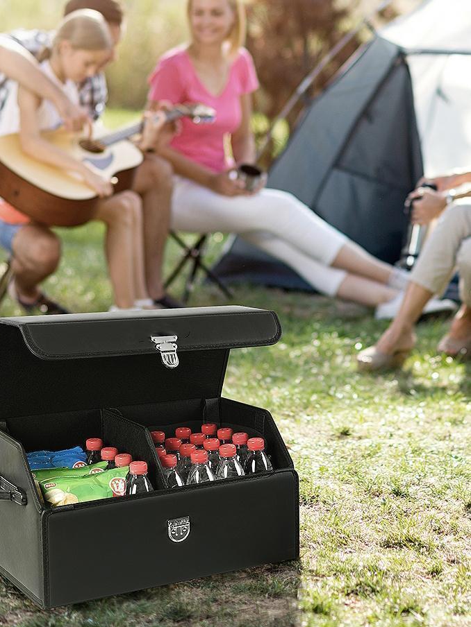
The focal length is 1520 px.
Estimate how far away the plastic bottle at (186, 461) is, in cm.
285.5
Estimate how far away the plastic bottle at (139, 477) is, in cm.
274.8
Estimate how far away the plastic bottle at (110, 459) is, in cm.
280.5
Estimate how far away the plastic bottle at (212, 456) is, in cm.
285.9
